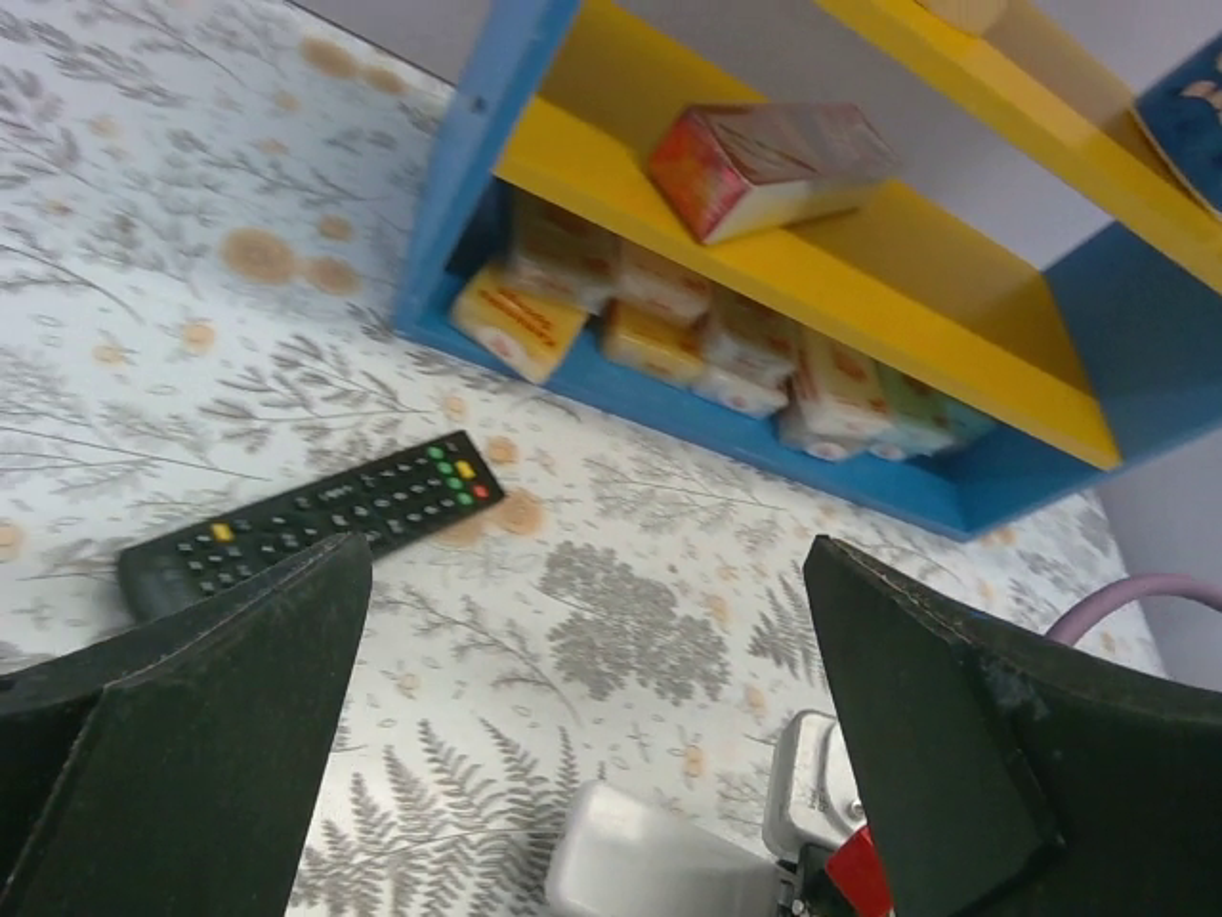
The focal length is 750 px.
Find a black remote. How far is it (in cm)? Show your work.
Pixel: (396, 497)
Edge pixels: (126, 597), (487, 469)
Size in the image = √((487 − 126)² + (597 − 469)²) = 383 px
Actual size ≈ 17.9 cm
Depth = focal length × actual size ÷ size in the image = 750 × 17.9 ÷ 383 = 35.1 cm
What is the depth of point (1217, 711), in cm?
6.6
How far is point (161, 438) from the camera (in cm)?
34.5
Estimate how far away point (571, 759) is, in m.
0.372
